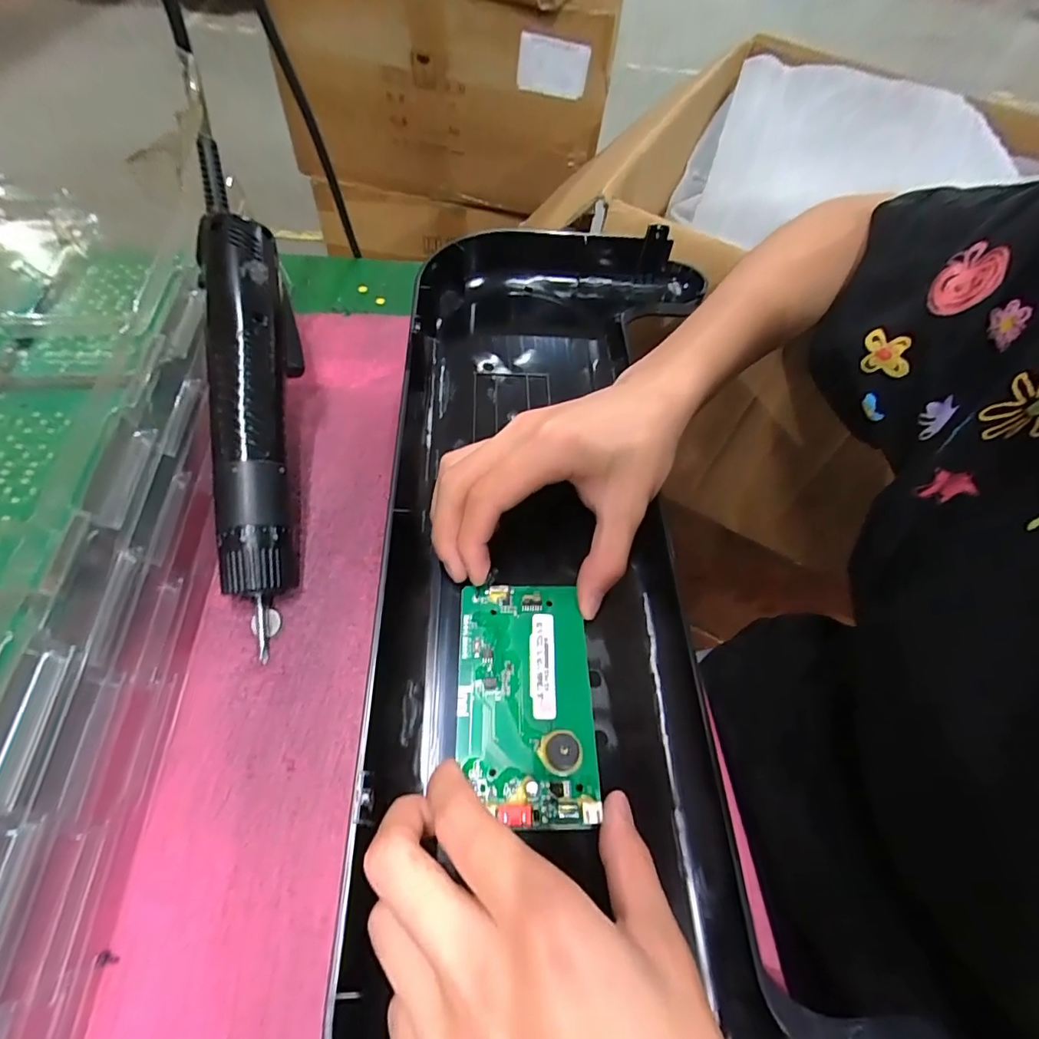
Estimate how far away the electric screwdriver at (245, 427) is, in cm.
27.1
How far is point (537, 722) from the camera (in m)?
0.235
